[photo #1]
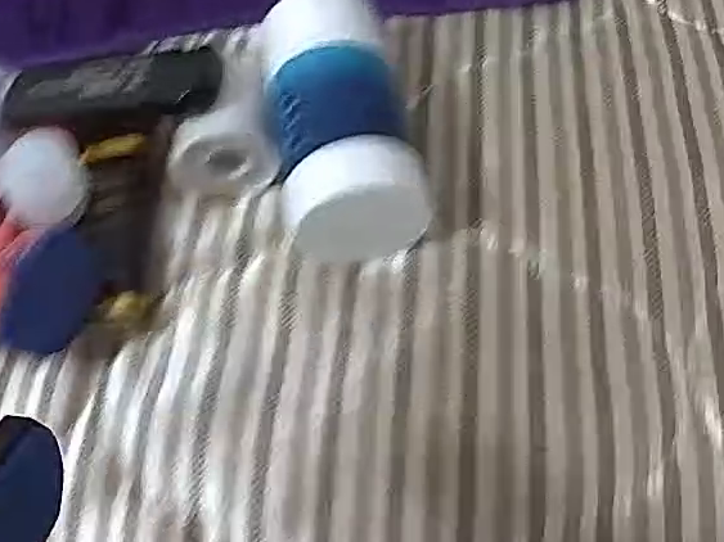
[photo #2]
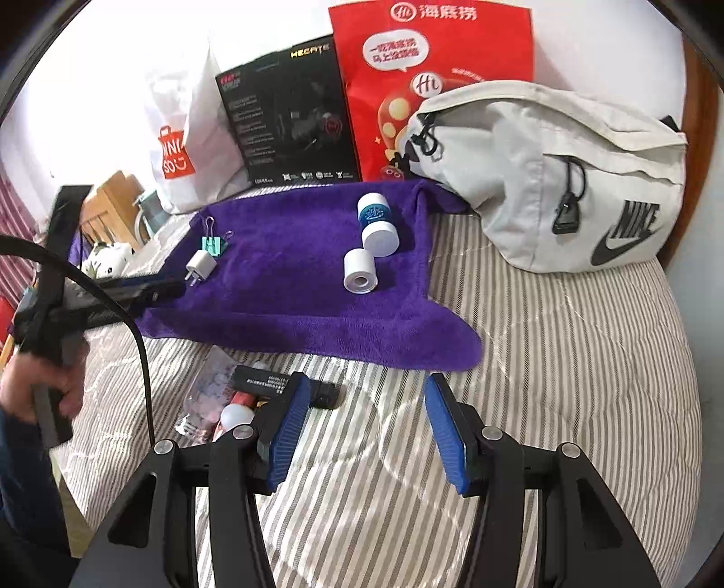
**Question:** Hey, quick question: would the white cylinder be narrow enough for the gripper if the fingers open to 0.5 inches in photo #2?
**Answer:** no

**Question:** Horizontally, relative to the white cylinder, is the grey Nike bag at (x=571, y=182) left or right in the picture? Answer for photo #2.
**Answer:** right

